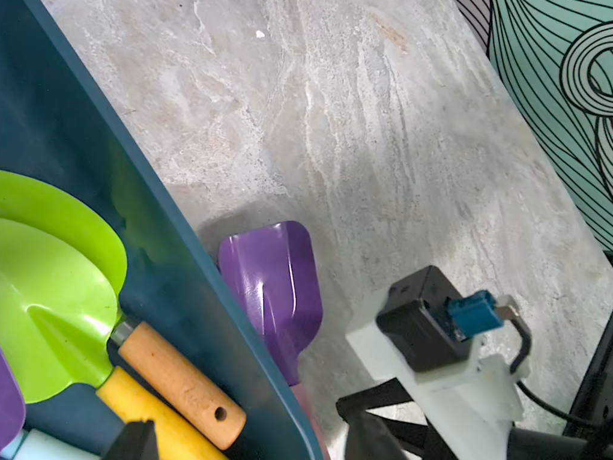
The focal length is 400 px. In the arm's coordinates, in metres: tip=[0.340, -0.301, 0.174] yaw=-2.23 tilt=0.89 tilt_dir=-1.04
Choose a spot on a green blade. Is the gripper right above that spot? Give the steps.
Green blade: at (47, 298)
Going straight down, the gripper lands at: (140, 388)
Error right in the image ≈ -0.052 m
Error up in the image ≈ 0.043 m
Image right, in the arm's axes = (cos(yaw), sin(yaw)) = (cos(-2.23), sin(-2.23)) = (-0.612, -0.790)
Image up, in the arm's axes = (-sin(yaw), cos(yaw)) = (0.790, -0.612)
Move = error right × image right + error up × image up = -0.052 × (-0.612, -0.790) + 0.043 × (0.790, -0.612) = (0.066, 0.015) m
New position = tip + move = (0.340, -0.301) + (0.066, 0.015) = (0.406, -0.286) m
Length of the move = √(0.066² + 0.015²) = 0.068 m
Lined up (within 0.02 m)? 0.068 ≥ 0.02, so no
